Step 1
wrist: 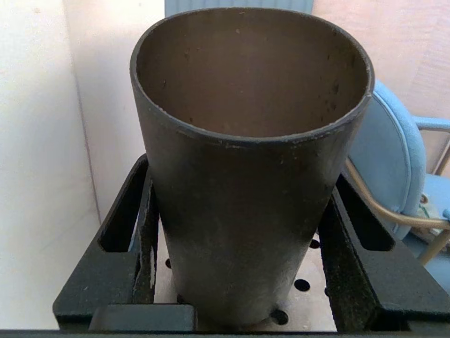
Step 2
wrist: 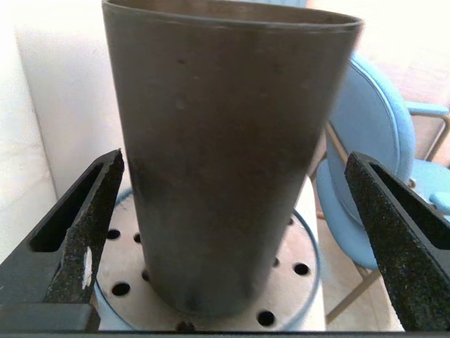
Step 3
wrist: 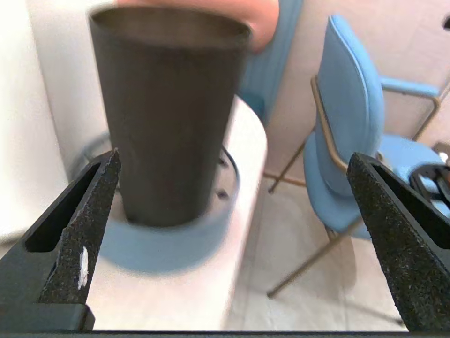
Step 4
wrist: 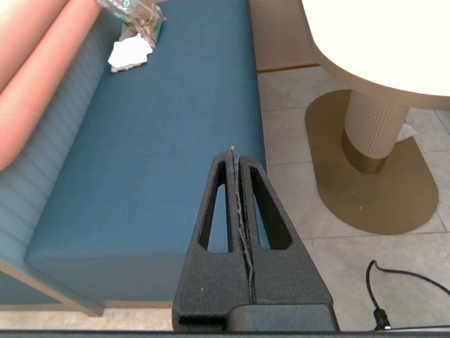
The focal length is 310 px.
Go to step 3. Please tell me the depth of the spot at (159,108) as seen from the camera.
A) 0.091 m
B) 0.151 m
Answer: B
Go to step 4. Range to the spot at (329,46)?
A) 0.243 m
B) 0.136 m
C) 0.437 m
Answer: C
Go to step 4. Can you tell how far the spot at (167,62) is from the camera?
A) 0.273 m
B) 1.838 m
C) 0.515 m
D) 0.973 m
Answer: D
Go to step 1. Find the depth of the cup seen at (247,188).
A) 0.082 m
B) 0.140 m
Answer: A
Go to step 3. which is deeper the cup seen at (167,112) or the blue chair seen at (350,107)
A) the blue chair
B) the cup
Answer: A
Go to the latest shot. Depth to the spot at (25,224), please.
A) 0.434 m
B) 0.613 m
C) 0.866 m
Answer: B
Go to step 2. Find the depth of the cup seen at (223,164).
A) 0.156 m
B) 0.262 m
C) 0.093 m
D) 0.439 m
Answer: C
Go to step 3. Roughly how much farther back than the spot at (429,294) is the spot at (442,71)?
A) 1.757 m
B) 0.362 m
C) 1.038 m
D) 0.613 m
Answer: C
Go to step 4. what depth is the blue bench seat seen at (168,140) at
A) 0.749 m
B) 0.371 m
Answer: A
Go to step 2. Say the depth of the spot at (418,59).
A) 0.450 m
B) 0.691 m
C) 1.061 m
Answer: C
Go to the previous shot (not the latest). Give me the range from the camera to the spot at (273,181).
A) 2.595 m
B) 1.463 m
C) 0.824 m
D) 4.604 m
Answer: B
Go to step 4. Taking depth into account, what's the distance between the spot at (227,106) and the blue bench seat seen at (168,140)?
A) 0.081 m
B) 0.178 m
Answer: B
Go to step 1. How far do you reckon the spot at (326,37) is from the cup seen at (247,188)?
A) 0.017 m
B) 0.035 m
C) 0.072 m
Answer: C
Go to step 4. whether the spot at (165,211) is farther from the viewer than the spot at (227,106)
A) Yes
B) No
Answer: B
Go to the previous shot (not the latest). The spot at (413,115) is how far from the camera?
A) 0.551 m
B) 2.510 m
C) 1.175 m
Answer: C
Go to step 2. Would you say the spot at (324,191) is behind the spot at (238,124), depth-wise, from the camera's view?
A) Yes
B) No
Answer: A
